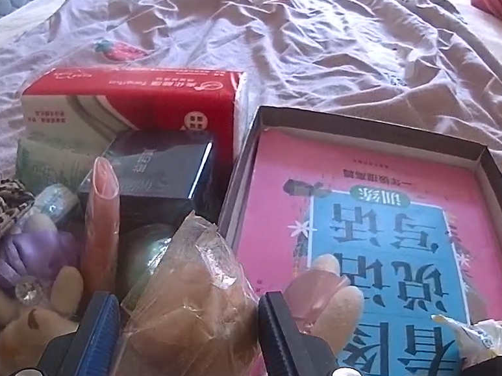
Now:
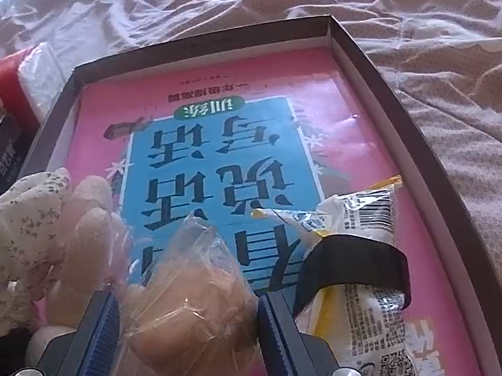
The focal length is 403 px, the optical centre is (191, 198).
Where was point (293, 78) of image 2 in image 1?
[447, 192]
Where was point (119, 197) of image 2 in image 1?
[306, 259]
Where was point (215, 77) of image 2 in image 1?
[384, 166]
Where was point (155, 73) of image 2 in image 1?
[330, 140]
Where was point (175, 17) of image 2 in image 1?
[330, 78]
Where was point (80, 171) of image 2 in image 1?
[261, 216]
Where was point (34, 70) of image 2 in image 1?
[241, 102]
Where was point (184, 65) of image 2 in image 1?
[357, 143]
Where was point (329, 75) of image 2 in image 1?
[474, 200]
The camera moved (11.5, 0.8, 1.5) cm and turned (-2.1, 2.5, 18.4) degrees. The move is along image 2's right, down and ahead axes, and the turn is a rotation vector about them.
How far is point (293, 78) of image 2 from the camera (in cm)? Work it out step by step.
Same point in image 1: (447, 192)
Lens distortion: too large to triangulate
Estimated depth ~ 28.5 cm
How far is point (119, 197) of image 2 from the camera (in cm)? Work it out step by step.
Same point in image 1: (306, 259)
Lens distortion: small
Without the rotation = (306, 259) rotated by (2.1, -2.5, -18.4) degrees = (298, 208)
Disparity in x = 298 - 119 = 179 px
Pixels from centre = 298 - 191 = 107 px
Depth = (focal length * move right - pixels from centre * move ahead) / disparity = (403 * 11.5 - 107 * 1.5) / 179 = (4634.5 - 160.5) / 179 = 4474 / 179 = 25.0 cm
